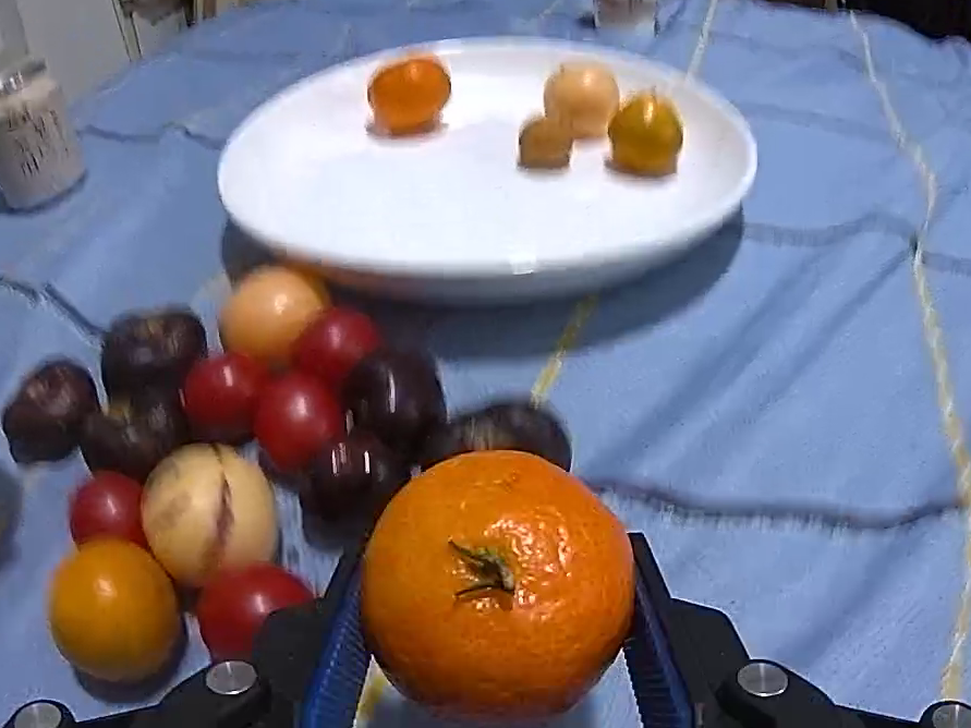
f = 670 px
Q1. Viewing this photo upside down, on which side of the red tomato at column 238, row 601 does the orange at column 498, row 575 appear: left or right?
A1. Left.

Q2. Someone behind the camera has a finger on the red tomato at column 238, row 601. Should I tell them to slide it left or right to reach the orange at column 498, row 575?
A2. Right.

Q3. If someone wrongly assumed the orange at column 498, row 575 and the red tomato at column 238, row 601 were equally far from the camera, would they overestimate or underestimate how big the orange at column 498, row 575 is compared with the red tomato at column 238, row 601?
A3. Overestimate.

